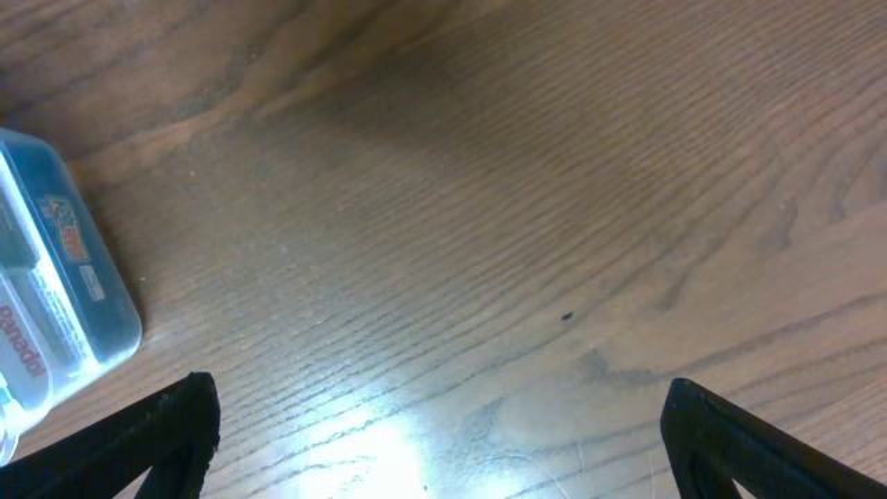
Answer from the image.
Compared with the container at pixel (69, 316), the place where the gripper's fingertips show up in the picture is lower.
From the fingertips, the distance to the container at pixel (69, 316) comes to 6.9 inches.
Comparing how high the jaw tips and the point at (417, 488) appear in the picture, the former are higher.
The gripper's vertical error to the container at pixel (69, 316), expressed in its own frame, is 1.2 inches down.
